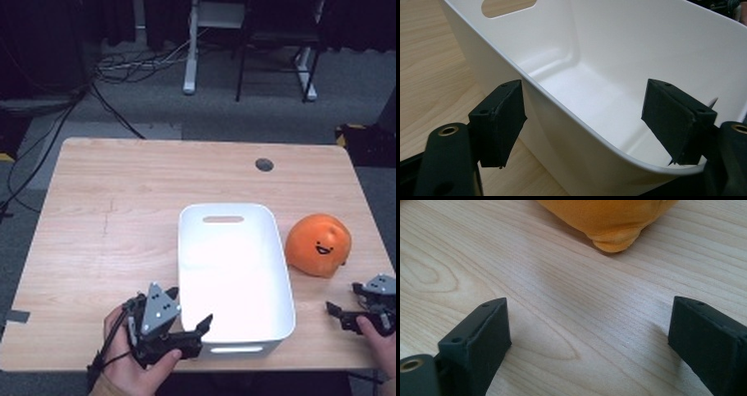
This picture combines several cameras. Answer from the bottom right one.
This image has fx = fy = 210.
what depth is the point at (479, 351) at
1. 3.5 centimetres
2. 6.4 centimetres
2
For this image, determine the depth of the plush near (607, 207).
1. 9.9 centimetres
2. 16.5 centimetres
1
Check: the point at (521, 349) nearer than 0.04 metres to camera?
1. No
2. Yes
1
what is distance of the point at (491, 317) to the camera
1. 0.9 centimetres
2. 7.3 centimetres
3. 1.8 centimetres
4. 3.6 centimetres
2
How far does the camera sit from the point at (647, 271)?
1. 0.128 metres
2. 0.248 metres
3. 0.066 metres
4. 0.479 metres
1
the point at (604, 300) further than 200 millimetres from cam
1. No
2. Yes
1
